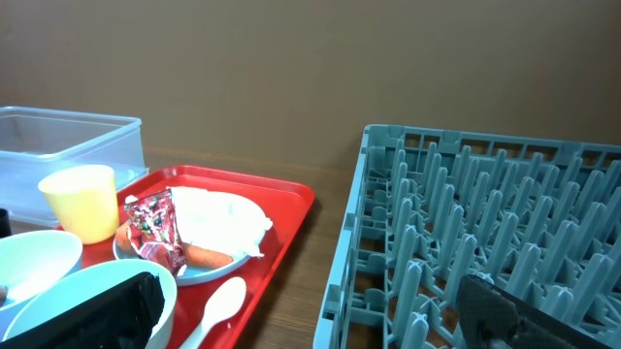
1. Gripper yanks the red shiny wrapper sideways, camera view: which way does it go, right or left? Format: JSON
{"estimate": "right"}
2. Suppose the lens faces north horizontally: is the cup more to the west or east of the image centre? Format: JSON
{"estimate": "west"}
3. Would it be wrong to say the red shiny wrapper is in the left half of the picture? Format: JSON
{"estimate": "no"}
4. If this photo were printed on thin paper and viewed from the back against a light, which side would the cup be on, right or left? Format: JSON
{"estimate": "right"}
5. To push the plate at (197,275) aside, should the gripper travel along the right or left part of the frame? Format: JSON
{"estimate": "left"}
